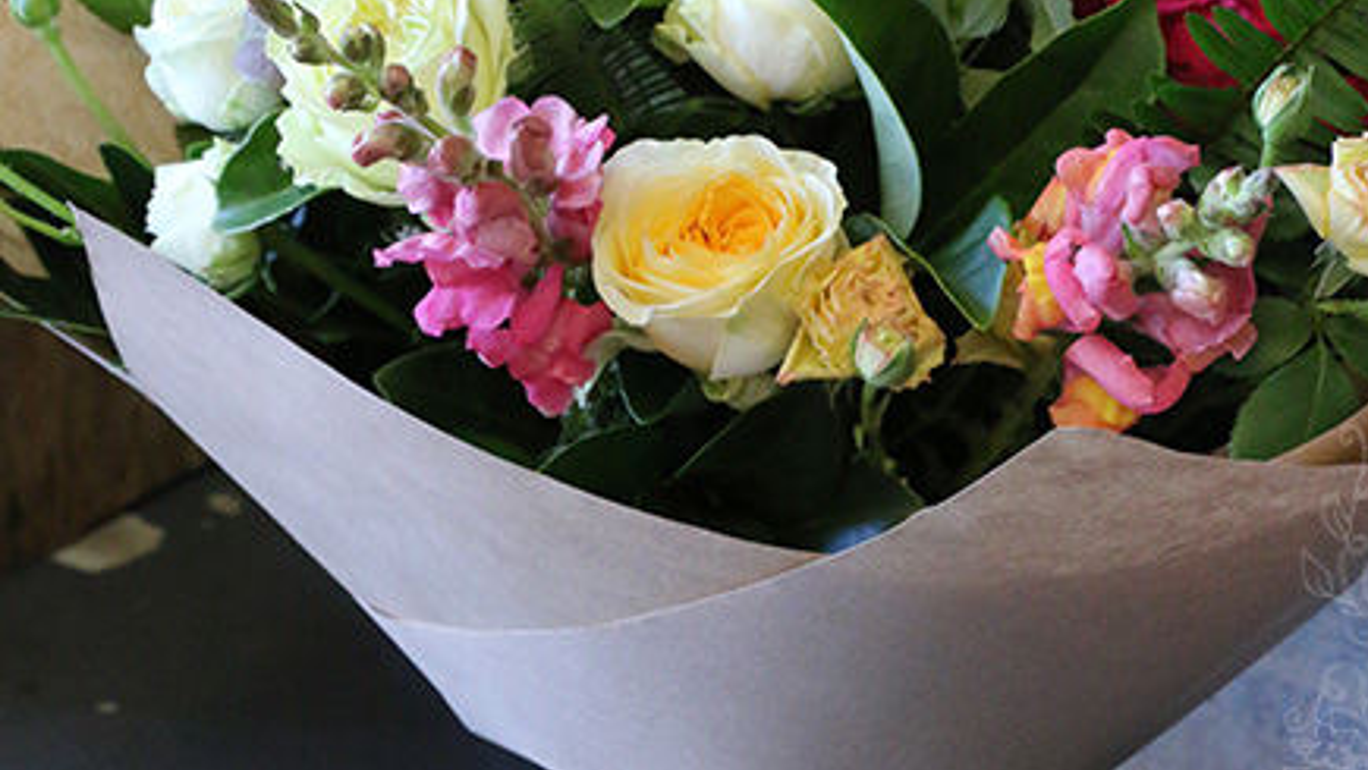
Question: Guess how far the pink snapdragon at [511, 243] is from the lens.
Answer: 104.0 cm

